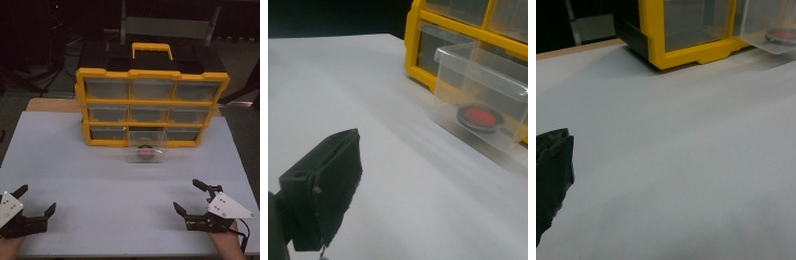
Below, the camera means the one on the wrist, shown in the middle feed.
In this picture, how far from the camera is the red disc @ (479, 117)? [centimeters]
25.4 cm.
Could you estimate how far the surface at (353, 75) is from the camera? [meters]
0.427 m.
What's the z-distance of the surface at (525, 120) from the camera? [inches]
8.8 in.
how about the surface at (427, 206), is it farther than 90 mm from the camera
Yes.
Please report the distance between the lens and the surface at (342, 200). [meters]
0.082 m.
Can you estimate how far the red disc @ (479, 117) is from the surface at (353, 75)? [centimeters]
25.5 cm.
